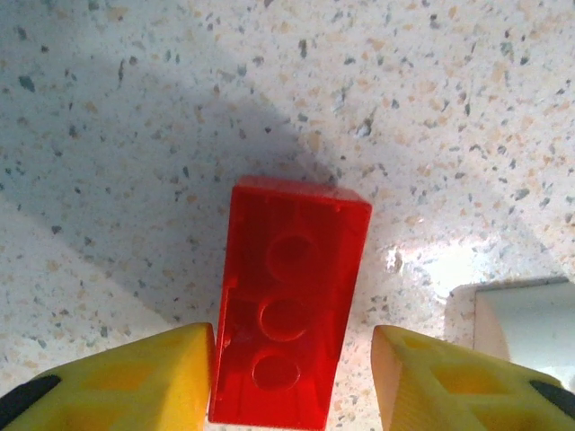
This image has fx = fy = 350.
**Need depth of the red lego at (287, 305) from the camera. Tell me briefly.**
The z-distance from the camera to the red lego at (287, 305) is 0.086 m.

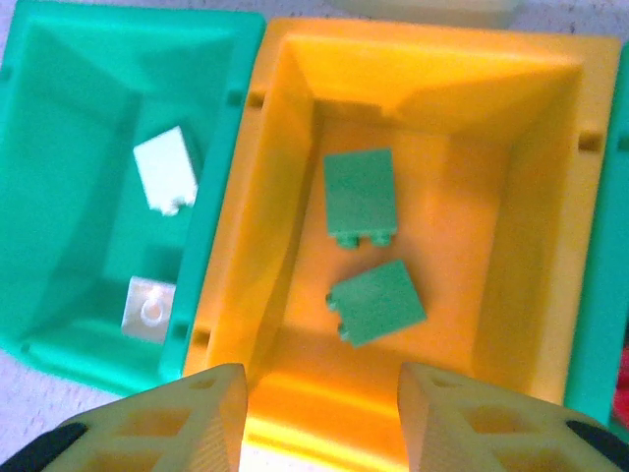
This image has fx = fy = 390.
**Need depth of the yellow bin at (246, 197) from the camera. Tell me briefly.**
The z-distance from the camera to the yellow bin at (246, 197) is 0.139 m.

